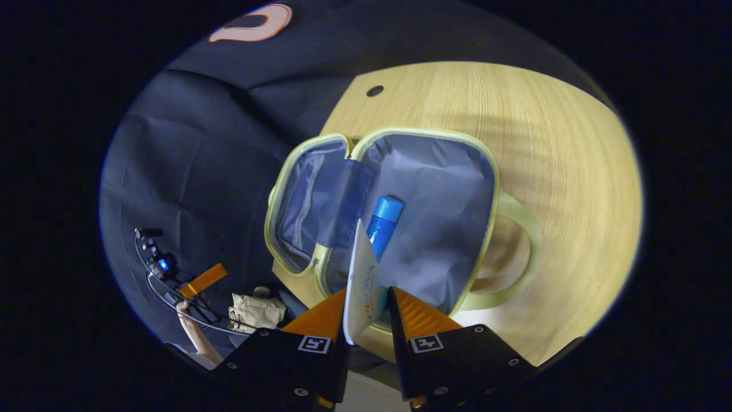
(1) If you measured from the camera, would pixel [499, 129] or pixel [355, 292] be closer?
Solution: Pixel [355, 292]
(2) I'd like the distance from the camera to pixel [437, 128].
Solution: 29.6 centimeters
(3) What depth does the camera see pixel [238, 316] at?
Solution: 65.5 centimeters
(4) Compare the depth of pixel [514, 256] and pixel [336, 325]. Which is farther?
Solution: Pixel [514, 256]
